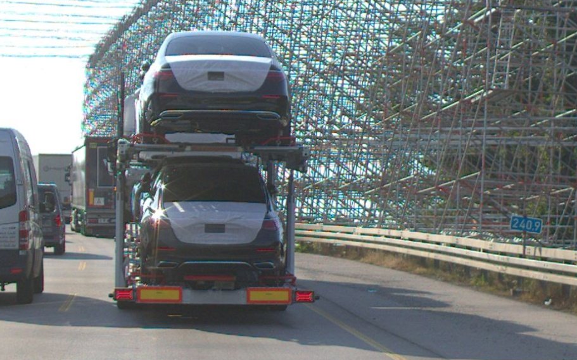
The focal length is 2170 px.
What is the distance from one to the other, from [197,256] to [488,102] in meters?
29.1

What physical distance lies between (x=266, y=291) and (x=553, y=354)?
5636mm

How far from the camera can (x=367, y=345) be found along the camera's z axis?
23651 mm

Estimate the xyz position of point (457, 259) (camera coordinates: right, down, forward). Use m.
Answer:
(3.83, 1.79, 49.15)

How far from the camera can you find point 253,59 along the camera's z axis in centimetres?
2682

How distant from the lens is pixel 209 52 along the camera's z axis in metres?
27.3

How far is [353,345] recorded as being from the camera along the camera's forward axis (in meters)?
23.7

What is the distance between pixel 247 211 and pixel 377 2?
146 ft

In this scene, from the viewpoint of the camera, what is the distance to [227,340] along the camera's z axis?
24.1 m

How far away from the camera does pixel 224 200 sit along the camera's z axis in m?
27.1

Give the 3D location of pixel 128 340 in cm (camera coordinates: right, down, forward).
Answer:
(-176, 175, 2377)

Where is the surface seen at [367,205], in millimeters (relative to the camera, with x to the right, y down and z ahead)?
(2541, 829, 70004)

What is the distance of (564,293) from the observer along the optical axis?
34.6 meters

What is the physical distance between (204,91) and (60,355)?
6.43 meters

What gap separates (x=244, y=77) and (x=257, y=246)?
208 cm

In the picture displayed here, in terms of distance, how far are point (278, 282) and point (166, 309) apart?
1.66 metres

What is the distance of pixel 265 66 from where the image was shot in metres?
26.9

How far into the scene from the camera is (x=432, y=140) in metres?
65.3
